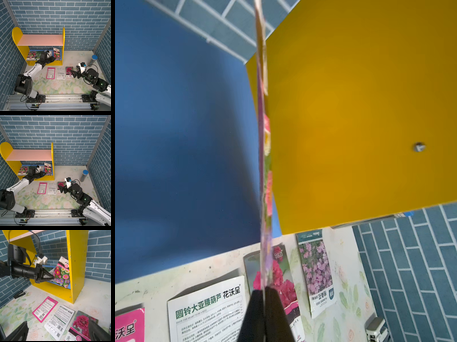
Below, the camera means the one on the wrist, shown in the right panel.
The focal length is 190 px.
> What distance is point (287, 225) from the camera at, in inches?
About 7.6 in.
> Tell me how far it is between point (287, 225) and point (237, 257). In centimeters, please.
About 16.2 cm.
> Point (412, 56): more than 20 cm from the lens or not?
No.
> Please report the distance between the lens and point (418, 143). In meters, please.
About 0.137 m.
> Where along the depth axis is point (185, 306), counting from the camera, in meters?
About 0.221 m.
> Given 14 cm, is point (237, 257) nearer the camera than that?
No.
